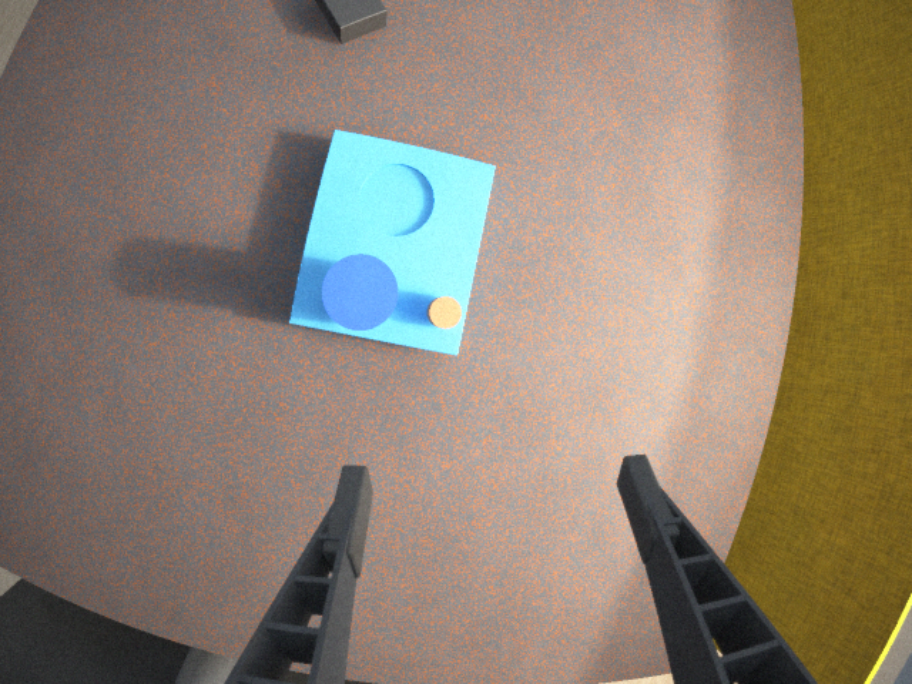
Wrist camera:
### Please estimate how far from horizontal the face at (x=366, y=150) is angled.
0°

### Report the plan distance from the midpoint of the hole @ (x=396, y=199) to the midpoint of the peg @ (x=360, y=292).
0.07 metres

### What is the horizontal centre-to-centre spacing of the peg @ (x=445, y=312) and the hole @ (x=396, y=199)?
0.08 metres

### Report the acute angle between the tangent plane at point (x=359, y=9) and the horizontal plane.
0°

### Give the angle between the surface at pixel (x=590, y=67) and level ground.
0°

